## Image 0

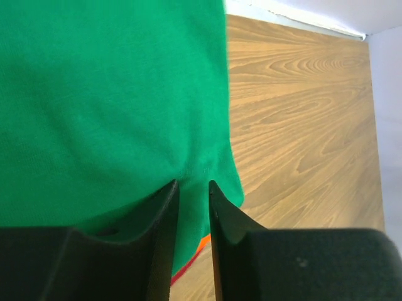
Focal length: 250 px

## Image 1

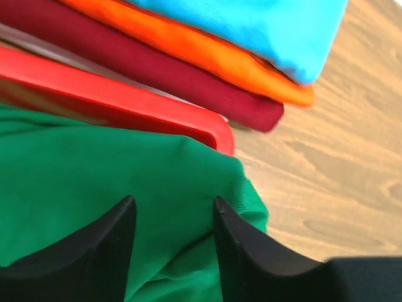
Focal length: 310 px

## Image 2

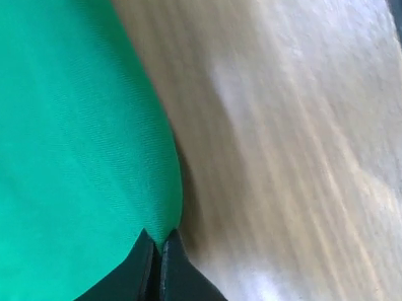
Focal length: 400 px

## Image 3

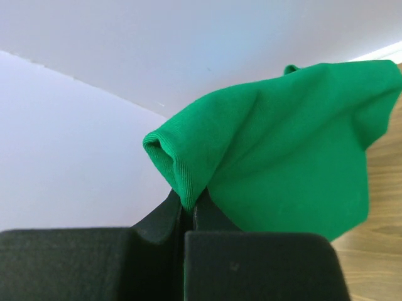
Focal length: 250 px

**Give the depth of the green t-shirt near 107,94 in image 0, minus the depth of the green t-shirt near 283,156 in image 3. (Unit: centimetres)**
-6.0 centimeters.

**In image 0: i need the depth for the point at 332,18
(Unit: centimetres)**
Around 51.4 centimeters.

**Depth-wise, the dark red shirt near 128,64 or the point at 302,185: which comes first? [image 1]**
The dark red shirt near 128,64.

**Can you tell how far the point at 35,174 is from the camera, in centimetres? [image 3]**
Around 41.1 centimeters.

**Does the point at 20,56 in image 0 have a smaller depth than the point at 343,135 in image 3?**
Yes.

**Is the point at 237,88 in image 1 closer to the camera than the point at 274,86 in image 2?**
No.

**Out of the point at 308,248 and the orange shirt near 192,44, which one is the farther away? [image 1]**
The point at 308,248.

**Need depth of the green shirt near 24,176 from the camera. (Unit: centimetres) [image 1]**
Around 17.3 centimeters.

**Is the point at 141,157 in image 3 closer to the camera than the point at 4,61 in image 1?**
No.

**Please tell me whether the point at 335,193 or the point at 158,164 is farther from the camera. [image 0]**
The point at 335,193.

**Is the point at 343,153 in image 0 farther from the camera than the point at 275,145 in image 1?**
Yes.

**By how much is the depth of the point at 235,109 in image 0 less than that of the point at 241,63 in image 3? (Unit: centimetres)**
12.1 centimeters.

